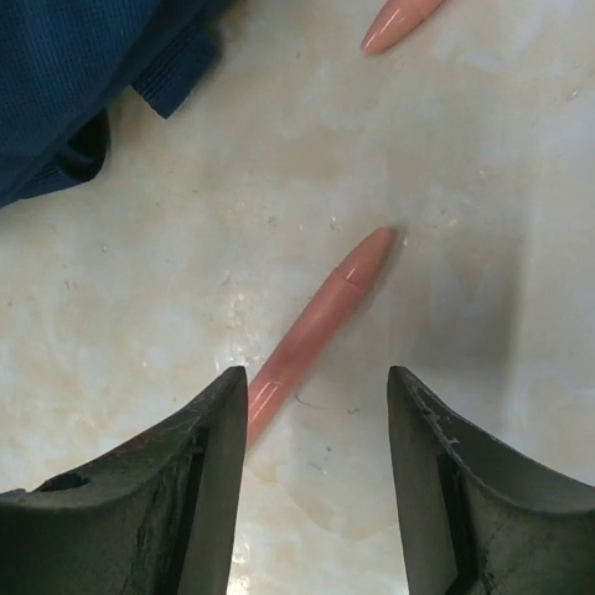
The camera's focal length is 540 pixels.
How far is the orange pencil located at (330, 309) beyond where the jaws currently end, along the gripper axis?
1.8 cm.
